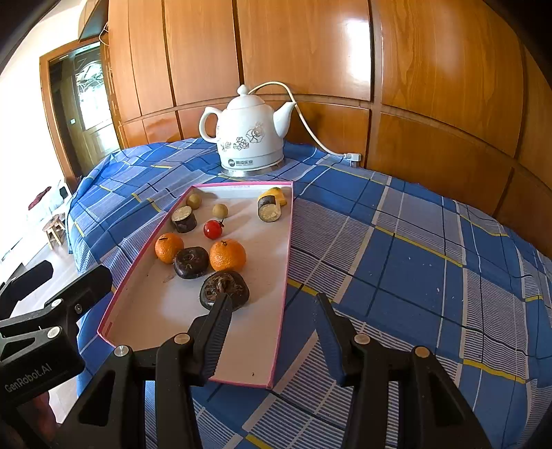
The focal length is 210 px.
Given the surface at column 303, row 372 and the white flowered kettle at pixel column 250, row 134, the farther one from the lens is the white flowered kettle at pixel column 250, row 134.
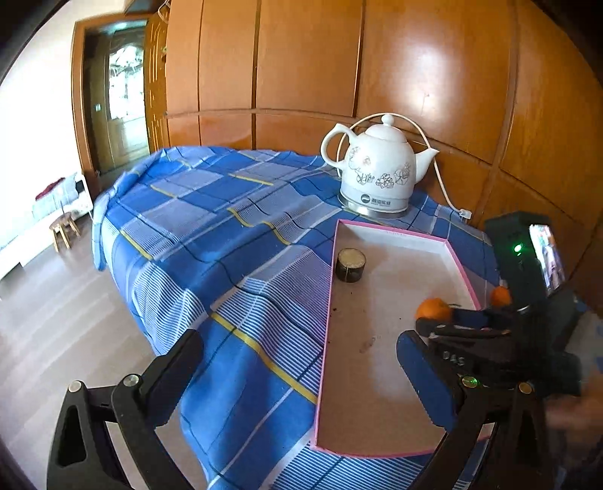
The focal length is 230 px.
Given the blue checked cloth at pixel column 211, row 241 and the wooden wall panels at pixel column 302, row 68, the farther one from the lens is the wooden wall panels.
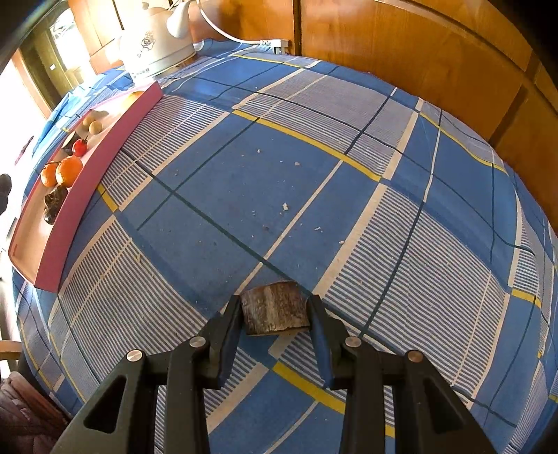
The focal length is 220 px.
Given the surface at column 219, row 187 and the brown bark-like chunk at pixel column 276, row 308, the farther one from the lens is the surface at column 219, row 187.
